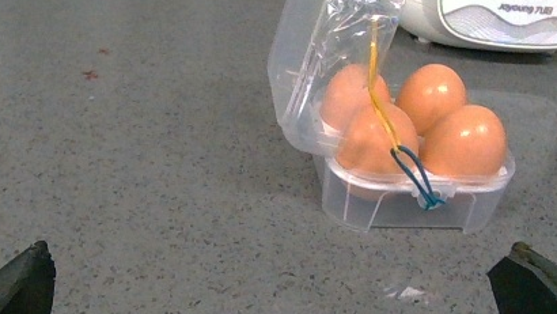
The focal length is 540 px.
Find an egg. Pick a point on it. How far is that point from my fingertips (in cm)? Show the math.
Where the fingertips would meet: pixel (273, 262), depth ≈ 10.2 cm
Egg: pixel (466, 146), depth ≈ 26.1 cm
Forward = object depth − fingertip depth = 26.1 − 10.2 = 15.9 cm
Right of the fingertips ≈ 10.7 cm
Down from the fingertips ≈ -2.2 cm
Straight-line distance = √(forward² + right² + down²) = √(15.9² + 10.7² + (-2.2)²) = 19.3 cm
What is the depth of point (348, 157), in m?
0.266
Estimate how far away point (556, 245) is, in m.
0.280
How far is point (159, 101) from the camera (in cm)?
39.5
